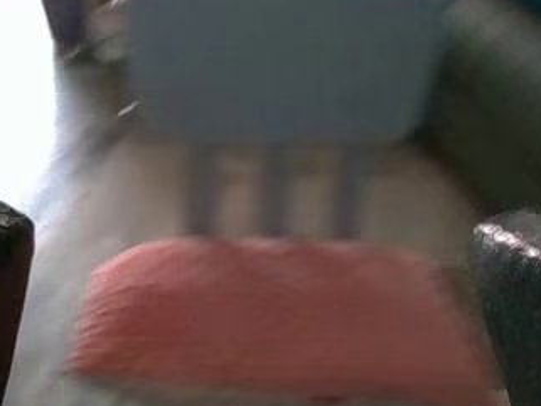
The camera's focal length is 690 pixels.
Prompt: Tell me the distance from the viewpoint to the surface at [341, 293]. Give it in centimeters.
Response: 76.5 centimeters

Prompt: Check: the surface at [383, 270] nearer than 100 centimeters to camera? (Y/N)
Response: Y

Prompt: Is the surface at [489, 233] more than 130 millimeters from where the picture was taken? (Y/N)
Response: N

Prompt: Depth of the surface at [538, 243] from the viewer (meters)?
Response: 0.092 meters

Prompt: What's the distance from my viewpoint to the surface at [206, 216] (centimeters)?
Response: 84.5 centimeters

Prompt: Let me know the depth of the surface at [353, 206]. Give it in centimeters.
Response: 87.7 centimeters

